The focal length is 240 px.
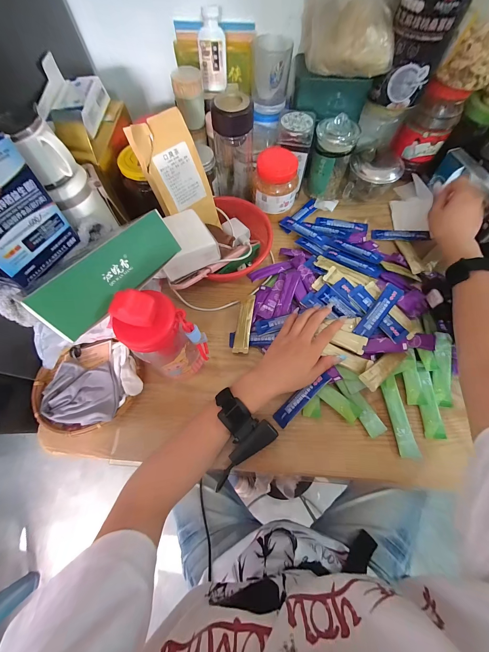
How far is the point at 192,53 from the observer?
1.378 feet

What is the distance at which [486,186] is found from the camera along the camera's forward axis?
42.4 cm

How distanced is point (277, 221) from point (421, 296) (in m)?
0.30

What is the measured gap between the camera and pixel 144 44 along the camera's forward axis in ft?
1.74

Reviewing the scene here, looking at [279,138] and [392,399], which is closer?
[392,399]

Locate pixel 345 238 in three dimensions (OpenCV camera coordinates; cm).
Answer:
(19.5, -16.9, 46.4)

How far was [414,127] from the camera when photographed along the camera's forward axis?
1.538ft

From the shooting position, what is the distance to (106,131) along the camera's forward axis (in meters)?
0.39

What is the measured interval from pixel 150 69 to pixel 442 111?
2.073ft

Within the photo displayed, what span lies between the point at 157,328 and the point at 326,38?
0.51 metres

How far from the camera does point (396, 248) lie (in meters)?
0.47

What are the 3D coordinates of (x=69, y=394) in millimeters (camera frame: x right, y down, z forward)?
(-259, 101, 356)

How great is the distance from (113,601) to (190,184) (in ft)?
1.60

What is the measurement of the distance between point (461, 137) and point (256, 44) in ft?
1.39

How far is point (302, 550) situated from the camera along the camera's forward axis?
0.40 meters

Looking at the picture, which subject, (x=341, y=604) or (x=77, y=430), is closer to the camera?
(x=341, y=604)

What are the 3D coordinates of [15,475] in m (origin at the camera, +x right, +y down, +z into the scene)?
(-0.993, 0.647, 1.043)

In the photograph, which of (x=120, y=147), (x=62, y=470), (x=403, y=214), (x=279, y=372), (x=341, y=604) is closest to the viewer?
(x=341, y=604)

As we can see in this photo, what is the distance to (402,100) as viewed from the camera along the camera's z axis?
0.41 meters

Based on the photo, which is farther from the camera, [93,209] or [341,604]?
[93,209]

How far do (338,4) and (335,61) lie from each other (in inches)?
2.24

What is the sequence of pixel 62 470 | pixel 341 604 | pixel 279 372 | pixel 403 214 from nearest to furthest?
pixel 341 604
pixel 279 372
pixel 403 214
pixel 62 470

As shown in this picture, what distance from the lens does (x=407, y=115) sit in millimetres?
466
